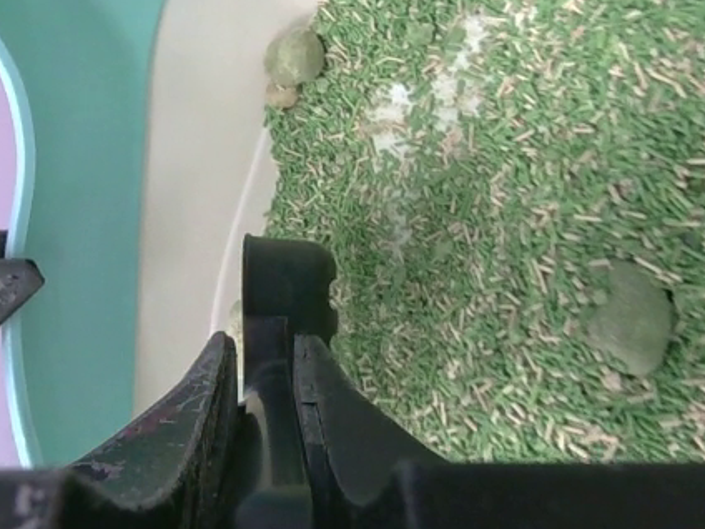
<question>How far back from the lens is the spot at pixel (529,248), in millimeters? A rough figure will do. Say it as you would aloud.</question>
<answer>two hundred forty millimetres</answer>
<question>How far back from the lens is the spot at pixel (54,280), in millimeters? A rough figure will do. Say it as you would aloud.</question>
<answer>two hundred sixty-six millimetres</answer>
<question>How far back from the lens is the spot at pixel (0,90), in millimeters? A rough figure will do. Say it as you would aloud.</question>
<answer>six hundred nine millimetres</answer>
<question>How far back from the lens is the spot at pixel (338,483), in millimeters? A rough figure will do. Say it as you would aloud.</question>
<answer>sixty-eight millimetres</answer>
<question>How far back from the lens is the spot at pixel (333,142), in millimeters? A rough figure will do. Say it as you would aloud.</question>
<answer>three hundred thirty-eight millimetres</answer>
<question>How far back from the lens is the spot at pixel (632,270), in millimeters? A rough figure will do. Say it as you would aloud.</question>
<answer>two hundred eleven millimetres</answer>
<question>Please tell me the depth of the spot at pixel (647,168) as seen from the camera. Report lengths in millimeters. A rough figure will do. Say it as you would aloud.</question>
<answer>two hundred nine millimetres</answer>
